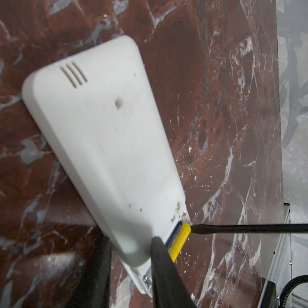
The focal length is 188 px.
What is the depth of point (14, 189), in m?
0.070
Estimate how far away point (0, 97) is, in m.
0.066
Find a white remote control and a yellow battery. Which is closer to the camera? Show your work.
White remote control: at (110, 148), depth ≈ 7.5 cm
Yellow battery: at (180, 241), depth ≈ 11.5 cm
Compare the depths: 7.5 < 11.5
Answer: white remote control
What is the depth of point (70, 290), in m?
0.086
